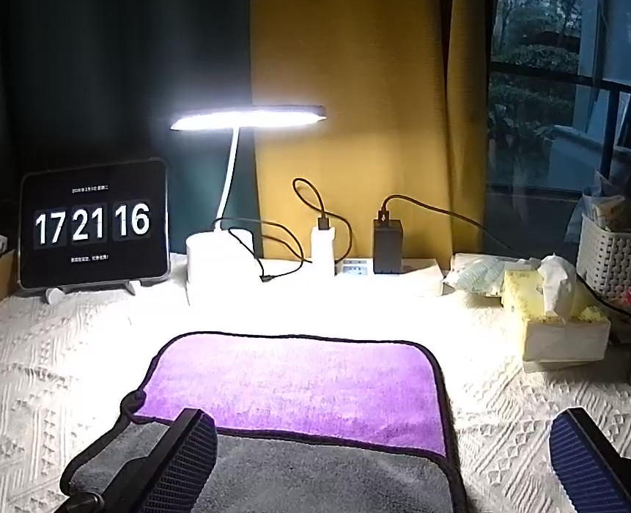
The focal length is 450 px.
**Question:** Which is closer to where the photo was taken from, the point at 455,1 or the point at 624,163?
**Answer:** the point at 455,1

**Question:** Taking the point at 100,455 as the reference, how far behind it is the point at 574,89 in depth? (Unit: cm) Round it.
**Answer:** 164 centimetres

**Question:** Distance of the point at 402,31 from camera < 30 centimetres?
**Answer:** no

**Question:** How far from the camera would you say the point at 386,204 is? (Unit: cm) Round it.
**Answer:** 58 centimetres

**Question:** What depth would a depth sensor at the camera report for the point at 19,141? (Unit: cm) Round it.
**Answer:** 65 centimetres

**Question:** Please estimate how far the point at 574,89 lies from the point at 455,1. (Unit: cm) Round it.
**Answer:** 198 centimetres

